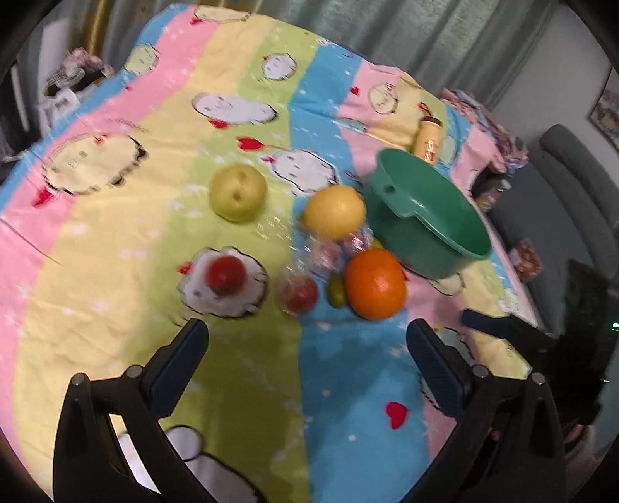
Input: Checking: how far is point [305, 356] from the striped bedsheet at [116, 239]?
Output: 190 millimeters
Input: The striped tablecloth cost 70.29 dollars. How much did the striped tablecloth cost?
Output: The striped tablecloth cost 70.29 dollars.
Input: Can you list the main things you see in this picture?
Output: There is a green bowl, several round fruits, small wrapped items, a bottle, a striped cloth with cartoon prints, a grey sofa, a curtain and black gripper fingers.
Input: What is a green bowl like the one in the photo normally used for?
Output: It is normally used for holding, mixing or serving food.
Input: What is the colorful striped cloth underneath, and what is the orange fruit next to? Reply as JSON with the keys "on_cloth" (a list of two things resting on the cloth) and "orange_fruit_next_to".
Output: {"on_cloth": ["green bowl", "orange fruit"], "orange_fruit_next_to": "green bowl"}
